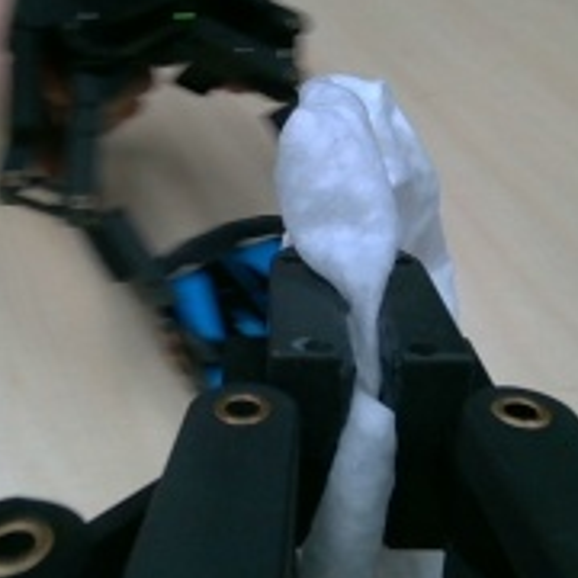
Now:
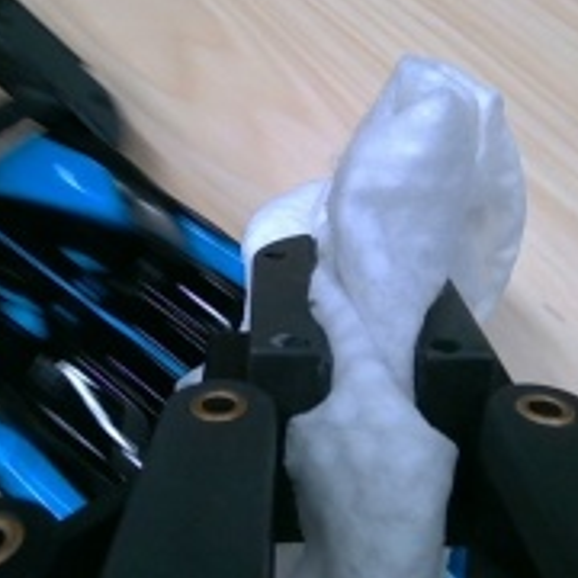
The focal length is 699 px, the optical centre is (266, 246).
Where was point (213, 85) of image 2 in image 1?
hidden
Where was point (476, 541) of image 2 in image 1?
on the gripper
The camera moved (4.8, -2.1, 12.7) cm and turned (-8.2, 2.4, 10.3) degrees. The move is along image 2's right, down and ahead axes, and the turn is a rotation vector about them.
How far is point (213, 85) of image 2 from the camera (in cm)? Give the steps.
Match in image 1: hidden, so can't triangulate
Estimated depth ~ 19.8 cm
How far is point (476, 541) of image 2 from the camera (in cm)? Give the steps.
Match in image 1: it moves with the camera, so can't triangulate
Estimated depth ~ 7.1 cm
